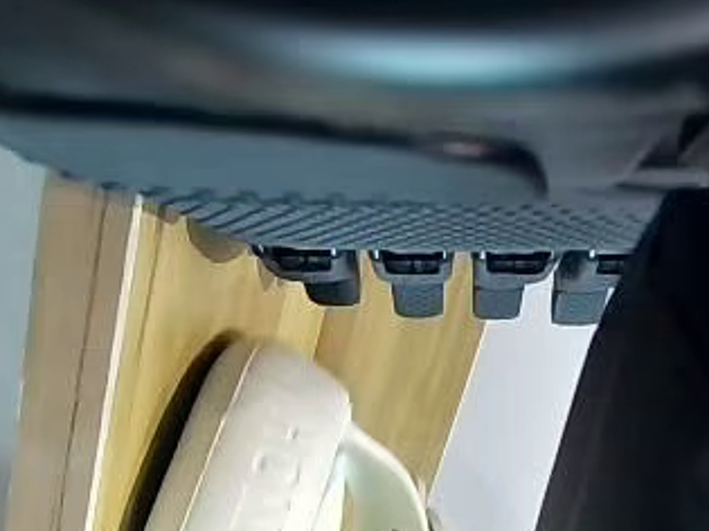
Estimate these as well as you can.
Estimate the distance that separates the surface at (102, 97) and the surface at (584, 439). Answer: about 2.0 inches
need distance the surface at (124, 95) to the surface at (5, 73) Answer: about 0.4 inches
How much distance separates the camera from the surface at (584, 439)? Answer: about 2.4 inches
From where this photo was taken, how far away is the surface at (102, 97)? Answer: about 2.4 inches
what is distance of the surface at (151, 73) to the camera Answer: about 2.2 inches
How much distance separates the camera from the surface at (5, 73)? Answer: about 2.4 inches
